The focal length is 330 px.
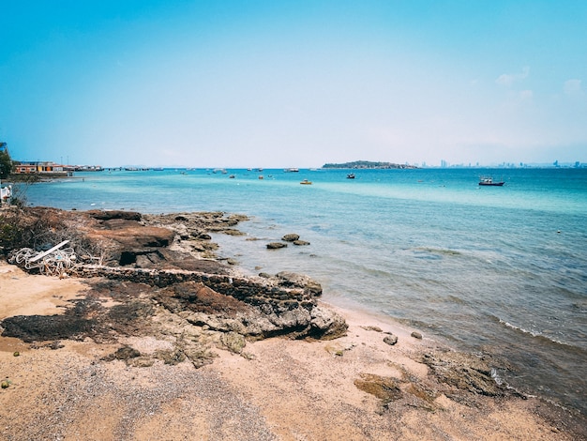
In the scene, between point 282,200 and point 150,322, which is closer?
point 150,322

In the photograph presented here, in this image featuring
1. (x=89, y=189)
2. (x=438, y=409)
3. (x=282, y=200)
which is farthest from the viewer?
(x=89, y=189)

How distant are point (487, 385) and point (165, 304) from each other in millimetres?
10823

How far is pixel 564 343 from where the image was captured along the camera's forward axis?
11945 mm

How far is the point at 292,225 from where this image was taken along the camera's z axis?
3662 cm

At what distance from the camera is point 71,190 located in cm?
6988

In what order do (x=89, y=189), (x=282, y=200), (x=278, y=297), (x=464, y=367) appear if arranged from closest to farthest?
(x=464, y=367)
(x=278, y=297)
(x=282, y=200)
(x=89, y=189)

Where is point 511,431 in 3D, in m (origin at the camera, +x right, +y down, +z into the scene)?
(5.19, 5.01, 7.83)

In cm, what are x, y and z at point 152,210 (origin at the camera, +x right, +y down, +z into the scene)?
(-1955, -136, 4559)

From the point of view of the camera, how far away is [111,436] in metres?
6.51

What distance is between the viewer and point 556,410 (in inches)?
342

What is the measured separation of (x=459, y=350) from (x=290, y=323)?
19.9 feet

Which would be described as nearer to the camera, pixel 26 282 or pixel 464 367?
pixel 464 367

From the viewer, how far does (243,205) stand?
54531mm

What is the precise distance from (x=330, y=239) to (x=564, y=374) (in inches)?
790

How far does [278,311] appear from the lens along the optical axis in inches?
464

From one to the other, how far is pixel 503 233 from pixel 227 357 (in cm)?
3098

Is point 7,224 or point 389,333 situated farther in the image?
point 7,224

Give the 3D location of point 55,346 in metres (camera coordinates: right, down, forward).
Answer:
(-6.69, 3.55, 9.26)

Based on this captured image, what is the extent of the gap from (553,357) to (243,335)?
10482 millimetres

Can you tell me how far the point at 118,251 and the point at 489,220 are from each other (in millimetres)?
39156

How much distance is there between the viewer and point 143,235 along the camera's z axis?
2092 centimetres

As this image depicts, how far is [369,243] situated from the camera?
27750mm
